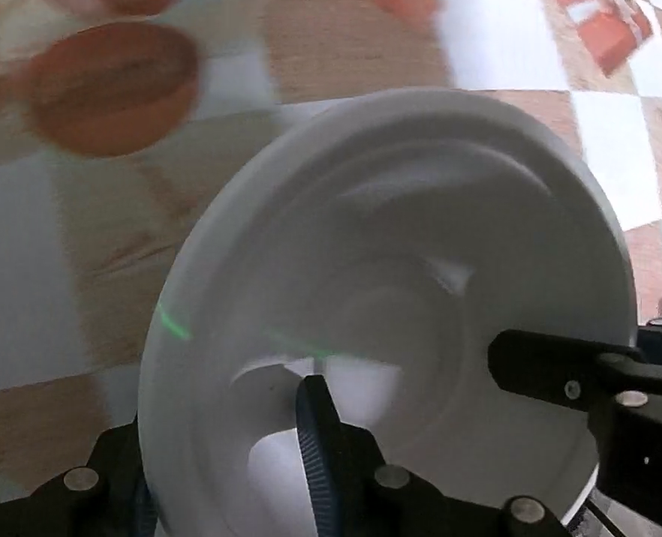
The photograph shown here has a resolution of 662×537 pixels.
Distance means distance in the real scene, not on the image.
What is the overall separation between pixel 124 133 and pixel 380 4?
0.094m

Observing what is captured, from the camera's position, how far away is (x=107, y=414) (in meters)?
0.116

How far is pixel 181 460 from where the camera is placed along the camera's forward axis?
3.16 inches

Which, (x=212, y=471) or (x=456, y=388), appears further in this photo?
(x=456, y=388)

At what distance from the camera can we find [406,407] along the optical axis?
147mm

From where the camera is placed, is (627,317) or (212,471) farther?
(627,317)

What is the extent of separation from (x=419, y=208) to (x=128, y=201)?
0.079 metres

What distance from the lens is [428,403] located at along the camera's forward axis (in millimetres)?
150

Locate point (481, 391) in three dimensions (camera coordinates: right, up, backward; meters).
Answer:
(0.053, -0.041, -0.150)

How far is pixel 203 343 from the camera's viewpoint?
0.083 meters

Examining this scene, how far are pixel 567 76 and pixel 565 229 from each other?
0.085 meters

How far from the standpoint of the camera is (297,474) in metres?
0.125

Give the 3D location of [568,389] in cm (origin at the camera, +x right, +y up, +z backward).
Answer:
(7.3, -3.5, -12.2)

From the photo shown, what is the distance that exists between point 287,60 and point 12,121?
8.2 centimetres

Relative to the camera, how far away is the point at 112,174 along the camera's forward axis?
0.113 meters

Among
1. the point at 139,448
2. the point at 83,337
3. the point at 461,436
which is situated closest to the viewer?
the point at 139,448

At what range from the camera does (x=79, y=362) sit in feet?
0.369

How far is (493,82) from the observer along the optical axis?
0.154 meters

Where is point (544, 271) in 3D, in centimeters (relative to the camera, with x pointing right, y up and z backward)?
(7.0, -0.1, -13.8)

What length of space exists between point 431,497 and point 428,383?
0.248 feet

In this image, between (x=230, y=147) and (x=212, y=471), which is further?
(x=230, y=147)

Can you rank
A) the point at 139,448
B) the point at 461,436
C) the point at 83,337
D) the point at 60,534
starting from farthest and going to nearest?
the point at 461,436 > the point at 83,337 > the point at 139,448 > the point at 60,534

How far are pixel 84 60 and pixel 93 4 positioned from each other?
0.062 ft
